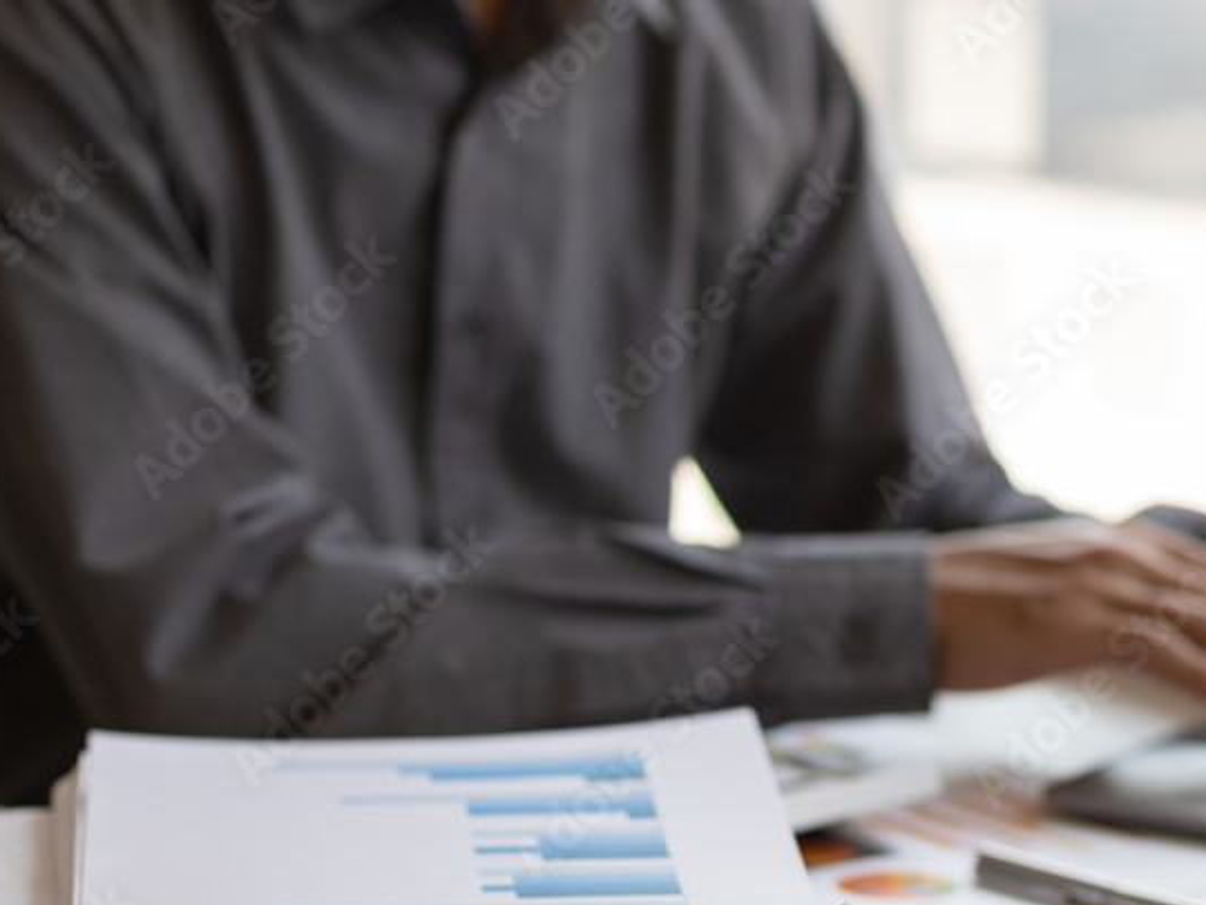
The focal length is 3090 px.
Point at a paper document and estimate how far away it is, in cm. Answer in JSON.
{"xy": [434, 865], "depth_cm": 88.8}
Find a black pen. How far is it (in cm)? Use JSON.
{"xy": [1117, 903], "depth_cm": 103.9}
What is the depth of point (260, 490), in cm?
121.4
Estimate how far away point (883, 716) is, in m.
1.28
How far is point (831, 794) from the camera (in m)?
1.12
